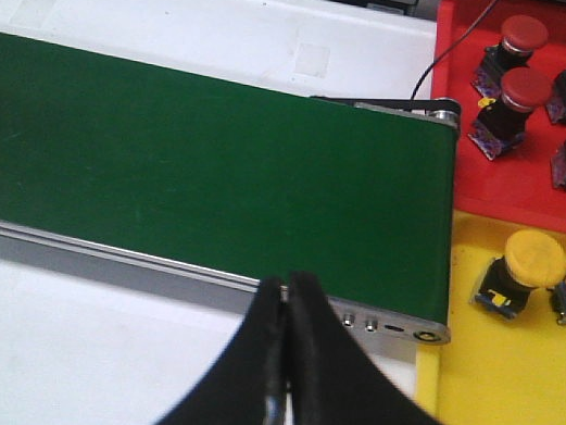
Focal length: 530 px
Up or down in image to aim the jaws at the yellow tray at [529, 378] - Down.
left or right from the fingertips to the yellow tray at [529, 378] - Right.
the red tray at [507, 188] side relative to gripper (left/right) - Right.
the green conveyor belt at [247, 180] left-right relation to gripper - Left.
